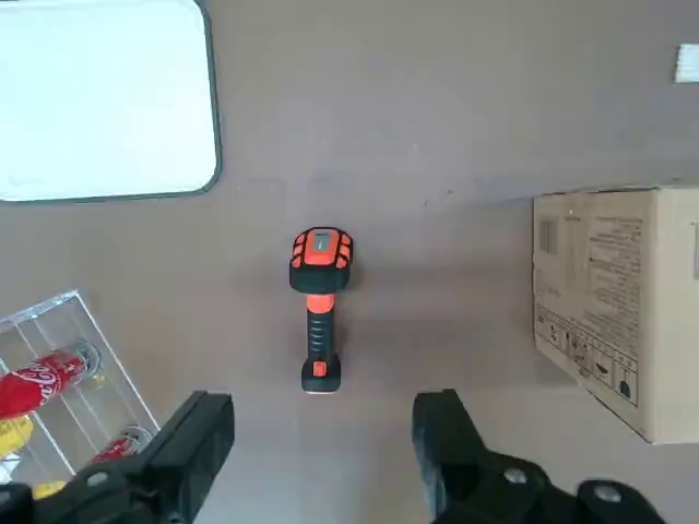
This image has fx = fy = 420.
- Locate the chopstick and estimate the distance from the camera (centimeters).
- I can't find the chopstick in this picture.
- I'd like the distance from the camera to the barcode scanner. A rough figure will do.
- Approximately 48 cm.
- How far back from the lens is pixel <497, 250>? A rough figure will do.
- 54 cm.
